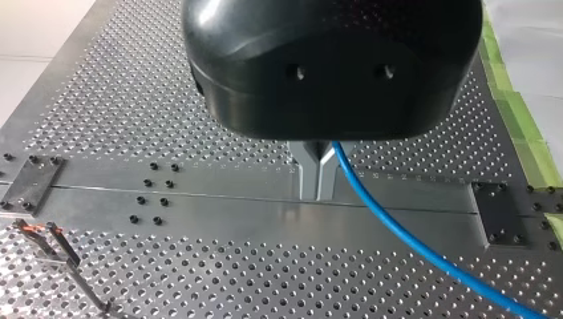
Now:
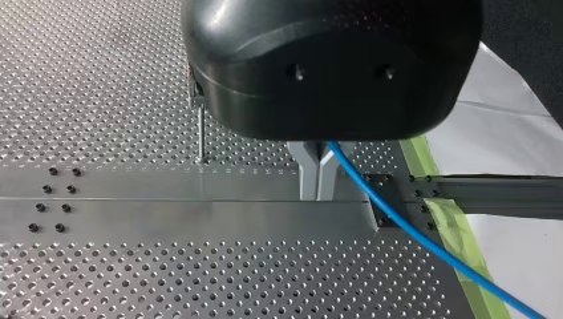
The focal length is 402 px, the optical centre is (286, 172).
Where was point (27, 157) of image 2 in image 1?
[131, 152]
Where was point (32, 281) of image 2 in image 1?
[130, 270]
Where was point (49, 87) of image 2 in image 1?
[153, 86]
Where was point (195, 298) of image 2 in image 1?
[283, 303]
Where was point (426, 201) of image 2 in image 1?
[548, 216]
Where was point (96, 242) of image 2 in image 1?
[189, 237]
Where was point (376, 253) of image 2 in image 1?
[486, 272]
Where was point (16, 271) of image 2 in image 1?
[116, 260]
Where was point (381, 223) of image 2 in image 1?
[493, 239]
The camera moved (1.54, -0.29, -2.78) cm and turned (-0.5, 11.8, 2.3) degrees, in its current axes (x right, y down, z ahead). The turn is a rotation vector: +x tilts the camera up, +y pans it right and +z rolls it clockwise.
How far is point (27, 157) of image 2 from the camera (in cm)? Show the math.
Match in image 1: (131, 152)
Lens distortion: small
Corrected for the turn = (131, 152) rotated by (0.5, -11.8, -2.3) degrees = (25, 155)
Parallax in x = 25 − 27 = -2 px, too small to triangulate
Estimated depth ≈ 56.4 cm
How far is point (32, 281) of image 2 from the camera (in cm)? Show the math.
Match in image 1: (130, 270)
Lens distortion: small
Corrected for the turn = (130, 270) rotated by (0.5, -11.8, -2.3) degrees = (30, 285)
Parallax in y = 285 − 281 = 4 px, too small to triangulate
Estimated depth ≈ 45.6 cm
